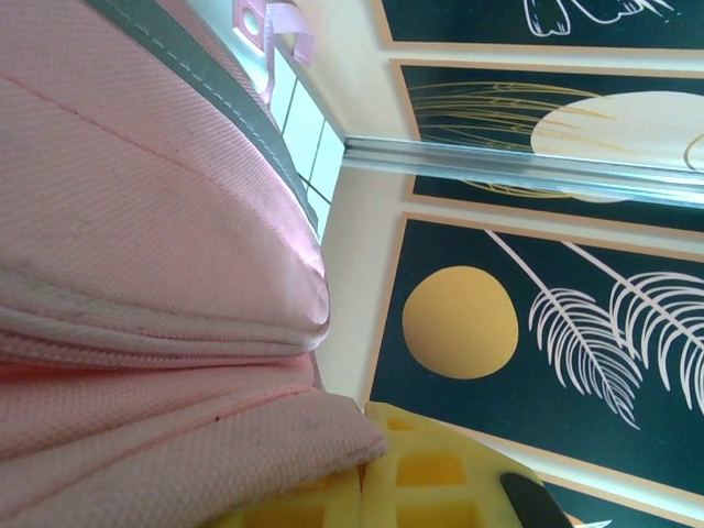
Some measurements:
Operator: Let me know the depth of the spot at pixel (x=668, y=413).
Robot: about 58.8 cm
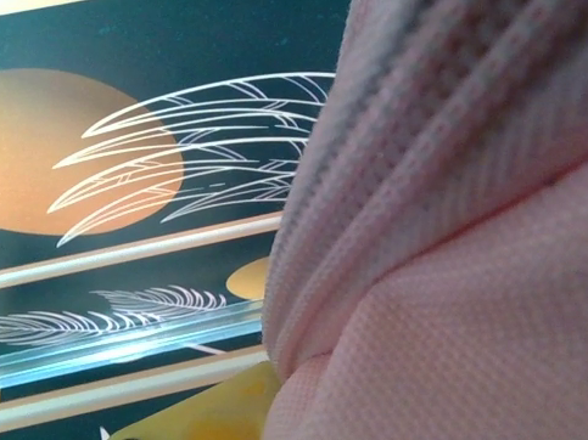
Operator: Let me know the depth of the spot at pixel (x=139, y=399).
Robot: about 76.1 cm
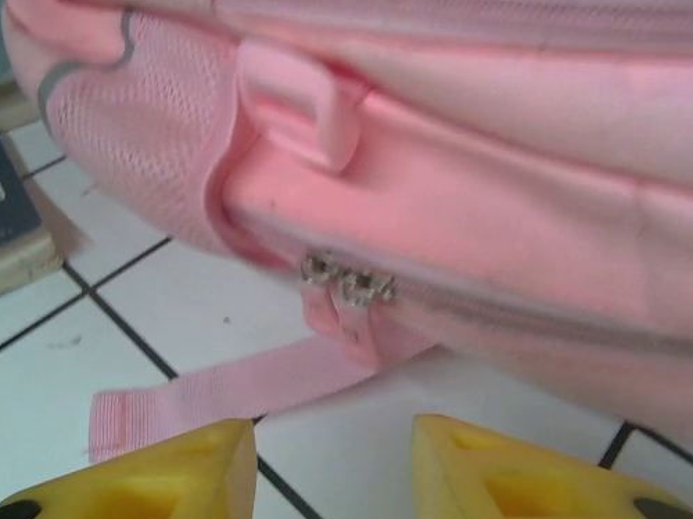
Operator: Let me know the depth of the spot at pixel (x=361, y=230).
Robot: about 13.5 cm
